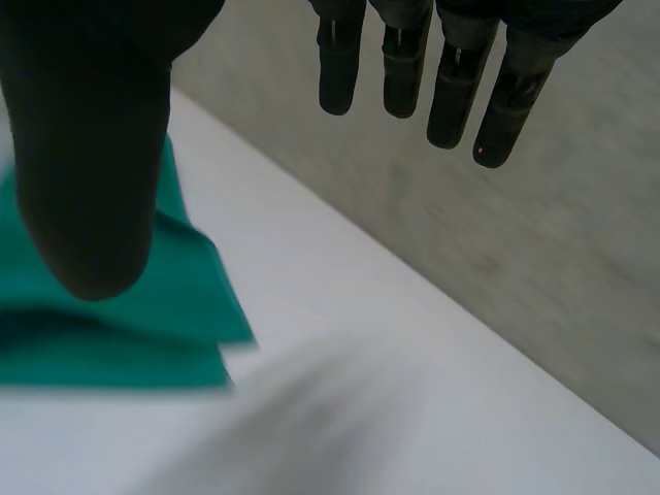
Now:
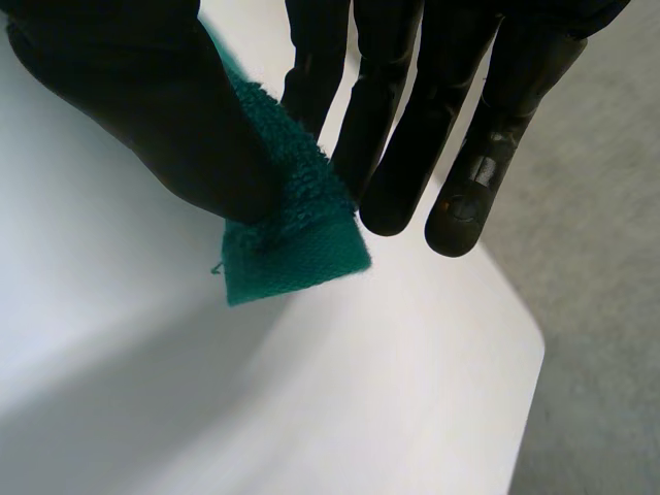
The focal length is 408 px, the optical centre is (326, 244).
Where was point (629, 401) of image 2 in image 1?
out of view
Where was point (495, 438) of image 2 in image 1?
out of view
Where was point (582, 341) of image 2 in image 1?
out of view
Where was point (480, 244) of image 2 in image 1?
[599, 416]
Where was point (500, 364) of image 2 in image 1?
out of view
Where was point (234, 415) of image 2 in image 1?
out of view
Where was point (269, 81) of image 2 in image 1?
[262, 278]
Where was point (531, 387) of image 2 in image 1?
out of view
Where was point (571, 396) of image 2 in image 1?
out of view
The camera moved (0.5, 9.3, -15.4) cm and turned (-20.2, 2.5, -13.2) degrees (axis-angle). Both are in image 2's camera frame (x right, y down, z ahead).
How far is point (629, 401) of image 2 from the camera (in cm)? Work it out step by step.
In image 1: out of view, so can't triangulate
Estimated depth ≈ 67.1 cm
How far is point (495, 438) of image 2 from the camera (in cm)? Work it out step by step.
In image 1: out of view, so can't triangulate
Estimated depth ≈ 47.1 cm
